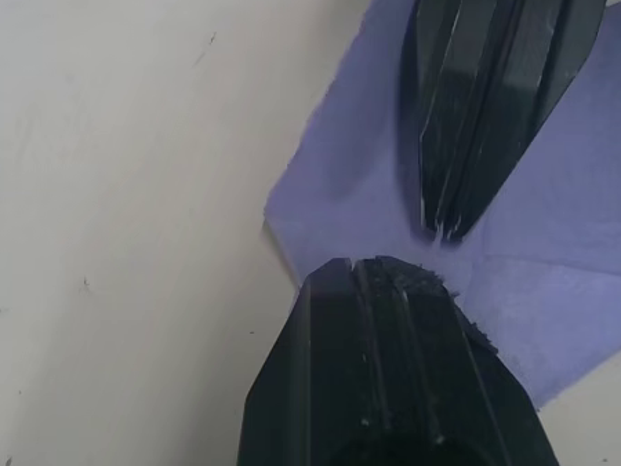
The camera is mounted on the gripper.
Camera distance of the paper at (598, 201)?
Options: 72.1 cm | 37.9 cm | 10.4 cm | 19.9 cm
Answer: 10.4 cm
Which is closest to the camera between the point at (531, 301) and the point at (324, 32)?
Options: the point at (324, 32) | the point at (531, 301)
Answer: the point at (531, 301)
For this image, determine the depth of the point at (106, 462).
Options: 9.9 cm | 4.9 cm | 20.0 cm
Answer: 9.9 cm
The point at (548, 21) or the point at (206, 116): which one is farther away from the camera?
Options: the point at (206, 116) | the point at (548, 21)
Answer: the point at (206, 116)
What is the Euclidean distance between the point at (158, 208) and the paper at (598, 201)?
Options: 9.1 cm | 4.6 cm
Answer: 9.1 cm
